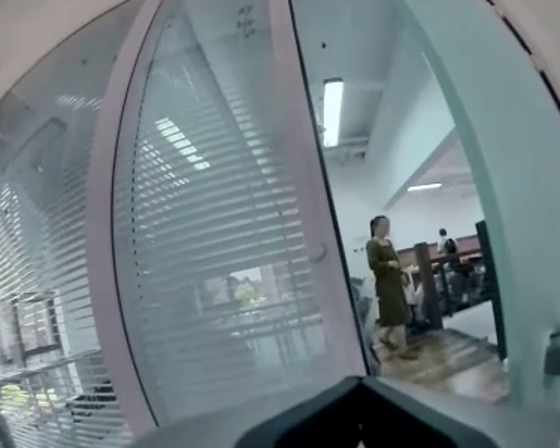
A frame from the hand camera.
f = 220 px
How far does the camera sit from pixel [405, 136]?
Approximately 227 centimeters.
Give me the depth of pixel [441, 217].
Maybe 271 centimeters.
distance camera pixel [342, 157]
It's 336 centimeters away.
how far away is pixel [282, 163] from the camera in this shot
The camera is 42 centimeters from pixel [282, 163].
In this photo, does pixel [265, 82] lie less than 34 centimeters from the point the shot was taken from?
no
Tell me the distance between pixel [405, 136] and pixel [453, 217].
I'd say 146 centimeters.
